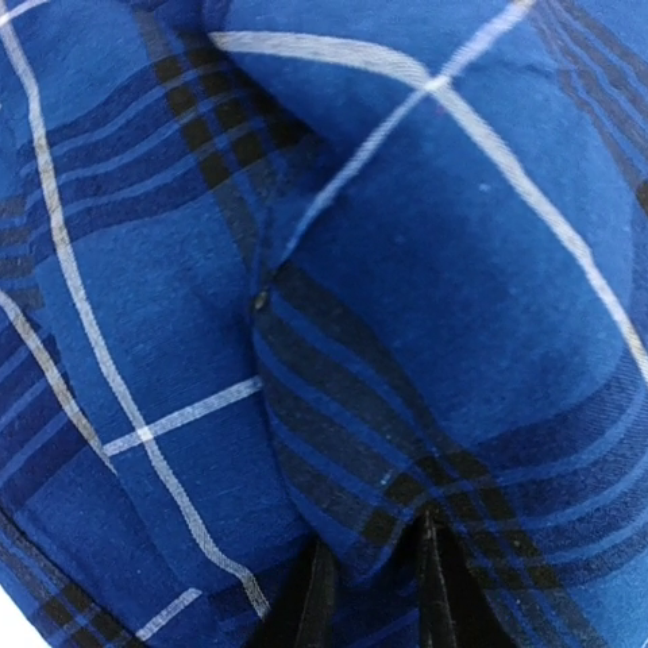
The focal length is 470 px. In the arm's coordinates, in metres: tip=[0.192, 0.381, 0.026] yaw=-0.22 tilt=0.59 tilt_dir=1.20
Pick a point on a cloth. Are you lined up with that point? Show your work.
Cloth: pixel (296, 273)
Spot straight below the gripper: (364, 555)
Gap right in the image ~ -0.013 m
Gap up in the image ~ 0.058 m
Image right, in the arm's axes = (cos(yaw), sin(yaw)) = (cos(-0.22), sin(-0.22)) = (0.976, -0.218)
Image up, in the arm's axes = (-sin(yaw), cos(yaw)) = (0.218, 0.976)
Move = gap right * image right + gap up * image up = -0.013 * (0.976, -0.218) + 0.058 * (0.218, 0.976) = (0.000, 0.059) m
Target = tip + move = (0.192, 0.381) + (0.000, 0.059) = (0.192, 0.440) m
Distance to move = sqrt(0.000**2 + 0.059**2) = 0.059 m
Lined up (within 0.02 m)? 0.059 >= 0.02, so no
